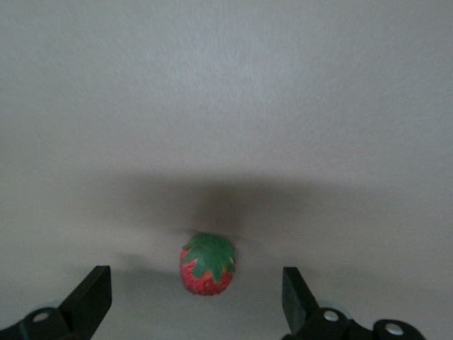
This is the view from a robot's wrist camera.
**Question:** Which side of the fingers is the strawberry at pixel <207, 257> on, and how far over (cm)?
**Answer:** Approximately 0.6 cm to the right.

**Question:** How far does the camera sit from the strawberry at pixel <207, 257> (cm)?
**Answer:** The camera is 15.1 cm from the strawberry at pixel <207, 257>.

